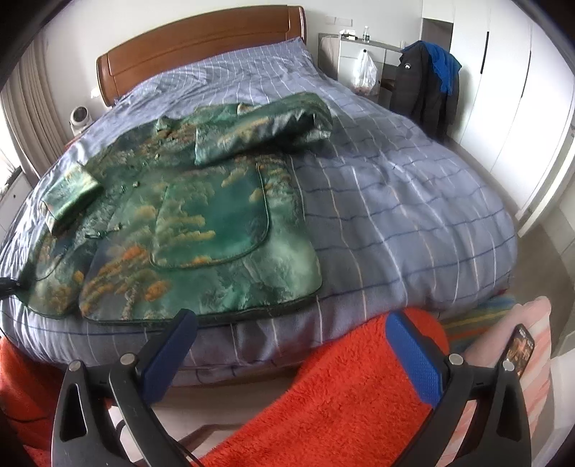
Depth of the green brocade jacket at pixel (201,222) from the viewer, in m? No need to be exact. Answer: Roughly 0.23 metres from the viewpoint.
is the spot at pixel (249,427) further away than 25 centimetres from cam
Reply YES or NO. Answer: NO
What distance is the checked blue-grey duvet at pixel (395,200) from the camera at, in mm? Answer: That's 279 millimetres.
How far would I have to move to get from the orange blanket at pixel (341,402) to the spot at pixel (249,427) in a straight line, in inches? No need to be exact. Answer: 4 inches
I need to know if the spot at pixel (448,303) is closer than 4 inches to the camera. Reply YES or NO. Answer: NO
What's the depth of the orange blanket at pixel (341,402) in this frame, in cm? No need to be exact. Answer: Around 15 centimetres.
